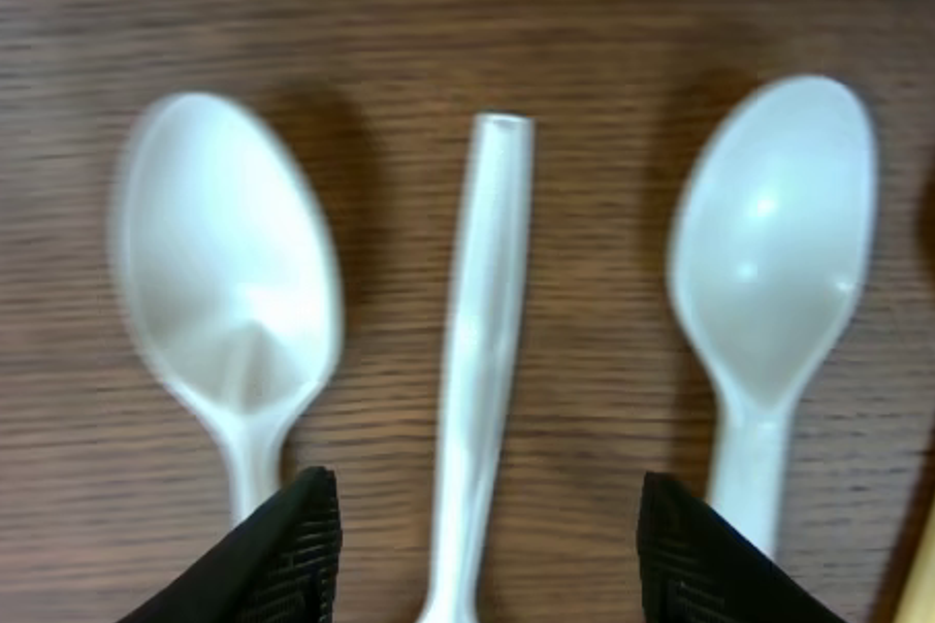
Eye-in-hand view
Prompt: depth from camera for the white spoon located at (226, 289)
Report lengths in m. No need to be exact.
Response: 0.11 m.

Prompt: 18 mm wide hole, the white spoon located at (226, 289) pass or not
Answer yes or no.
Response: No.

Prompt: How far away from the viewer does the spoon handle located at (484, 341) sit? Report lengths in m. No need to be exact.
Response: 0.13 m.

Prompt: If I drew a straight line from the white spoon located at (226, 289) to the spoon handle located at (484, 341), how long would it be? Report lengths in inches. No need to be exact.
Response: 2 in.

